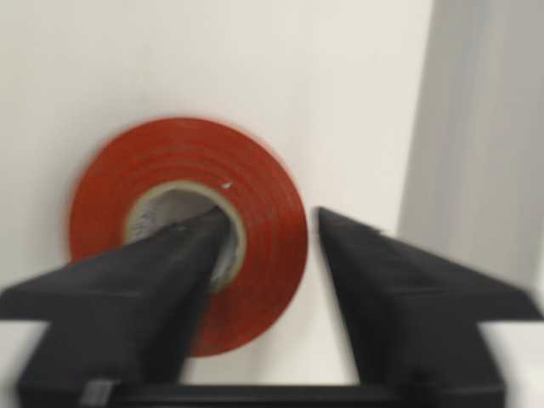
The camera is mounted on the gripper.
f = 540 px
- Measure the straight-line distance from the surface at (x=229, y=167) to the surface at (x=267, y=175). Answer in a sentence.
- They're about 1.1cm apart.
- Does the surface at (x=229, y=167) fall at a range of less than 8cm from the camera?
- No
- The surface at (x=122, y=290) or the surface at (x=267, y=175), farther from camera? Answer in a sentence.
- That's the surface at (x=267, y=175).
